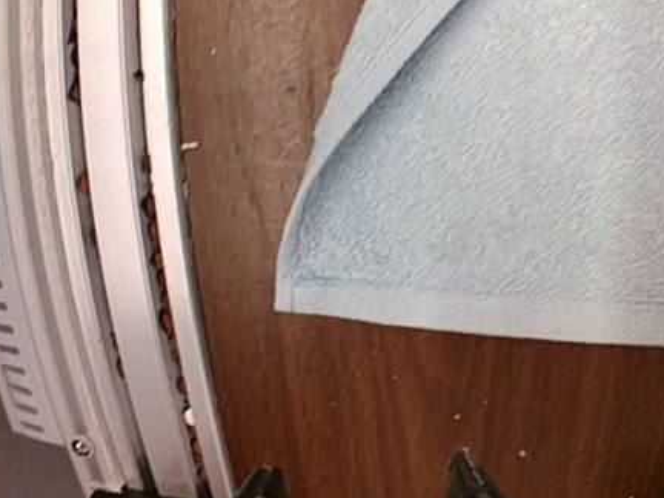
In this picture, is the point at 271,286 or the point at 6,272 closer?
the point at 271,286

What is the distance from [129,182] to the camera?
18.1 centimetres

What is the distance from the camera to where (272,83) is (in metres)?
0.161

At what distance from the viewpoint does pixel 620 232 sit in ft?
0.493

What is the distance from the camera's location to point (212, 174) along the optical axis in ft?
0.571

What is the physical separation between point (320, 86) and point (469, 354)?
0.102 meters

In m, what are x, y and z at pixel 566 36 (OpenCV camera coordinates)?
(0.071, -0.064, 0.137)

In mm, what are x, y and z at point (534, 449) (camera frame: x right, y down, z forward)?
(76, 77, 178)

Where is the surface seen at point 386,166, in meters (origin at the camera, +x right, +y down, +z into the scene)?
(0.017, -0.026, 0.161)

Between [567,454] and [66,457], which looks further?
[66,457]

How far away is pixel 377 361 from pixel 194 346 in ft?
0.230

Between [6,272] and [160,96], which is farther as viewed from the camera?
[6,272]

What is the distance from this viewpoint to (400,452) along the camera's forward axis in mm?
190

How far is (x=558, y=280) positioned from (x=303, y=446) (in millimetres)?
116

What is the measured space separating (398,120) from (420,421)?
10.8cm

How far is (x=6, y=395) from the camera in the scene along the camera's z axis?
23.0cm

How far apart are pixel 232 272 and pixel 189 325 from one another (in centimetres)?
2.9

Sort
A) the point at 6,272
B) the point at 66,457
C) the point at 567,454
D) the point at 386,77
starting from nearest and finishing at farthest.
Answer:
the point at 386,77, the point at 567,454, the point at 6,272, the point at 66,457

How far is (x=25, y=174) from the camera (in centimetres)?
19.0

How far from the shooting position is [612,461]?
173mm

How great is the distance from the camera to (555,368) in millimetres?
168

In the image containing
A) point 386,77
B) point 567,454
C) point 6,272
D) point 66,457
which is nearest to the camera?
point 386,77
